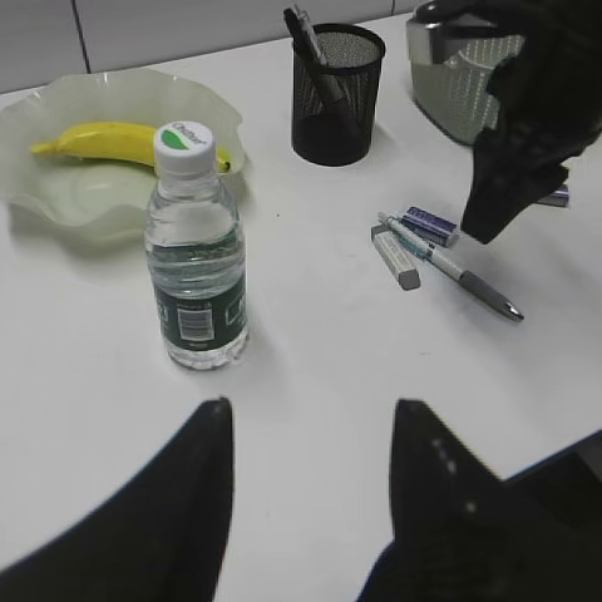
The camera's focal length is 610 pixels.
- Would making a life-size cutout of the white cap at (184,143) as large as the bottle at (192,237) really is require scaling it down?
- No
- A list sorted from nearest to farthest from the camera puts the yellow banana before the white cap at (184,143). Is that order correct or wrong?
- Wrong
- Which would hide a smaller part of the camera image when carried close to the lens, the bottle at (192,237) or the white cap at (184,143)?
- The white cap
